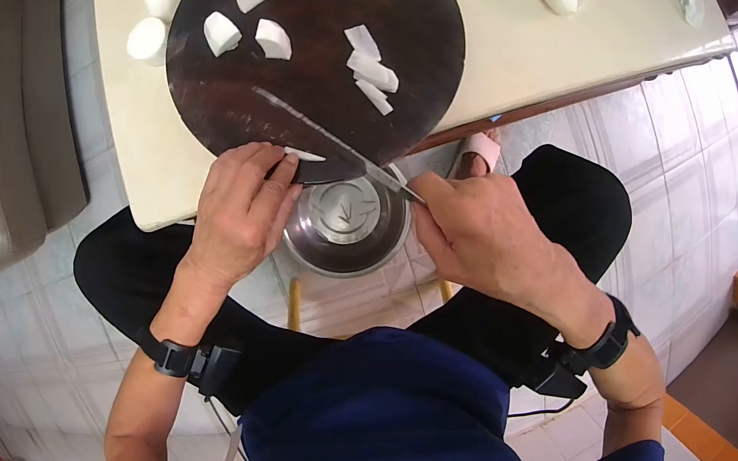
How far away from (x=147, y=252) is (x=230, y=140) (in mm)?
215

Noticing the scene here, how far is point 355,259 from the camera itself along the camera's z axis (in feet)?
2.789

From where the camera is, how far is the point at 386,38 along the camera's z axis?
0.311m

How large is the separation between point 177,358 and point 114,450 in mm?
126

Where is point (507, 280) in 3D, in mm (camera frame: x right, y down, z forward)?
(94, 34, 226)

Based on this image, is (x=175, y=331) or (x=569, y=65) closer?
(x=175, y=331)

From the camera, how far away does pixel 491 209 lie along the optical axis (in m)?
0.221

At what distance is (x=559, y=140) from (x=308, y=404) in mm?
889

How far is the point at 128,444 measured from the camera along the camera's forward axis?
0.790ft

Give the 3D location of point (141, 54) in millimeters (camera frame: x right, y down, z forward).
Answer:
(-251, -201, 307)

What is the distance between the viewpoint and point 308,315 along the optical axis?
88.6cm

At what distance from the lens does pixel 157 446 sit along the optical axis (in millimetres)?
274

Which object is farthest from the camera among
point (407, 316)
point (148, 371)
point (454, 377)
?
point (407, 316)

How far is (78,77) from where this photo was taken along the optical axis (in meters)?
0.775

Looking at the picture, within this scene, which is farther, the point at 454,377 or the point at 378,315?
the point at 378,315

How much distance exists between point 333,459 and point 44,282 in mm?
1239

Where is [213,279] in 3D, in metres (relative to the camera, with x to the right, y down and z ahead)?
(-0.139, 0.046, 0.300)

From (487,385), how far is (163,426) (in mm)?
358

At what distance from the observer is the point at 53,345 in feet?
2.899

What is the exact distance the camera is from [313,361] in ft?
1.347

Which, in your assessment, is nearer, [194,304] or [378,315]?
[194,304]

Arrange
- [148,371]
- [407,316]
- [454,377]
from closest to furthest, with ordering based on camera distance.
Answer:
[148,371]
[454,377]
[407,316]

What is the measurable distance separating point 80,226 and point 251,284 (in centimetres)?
61.7
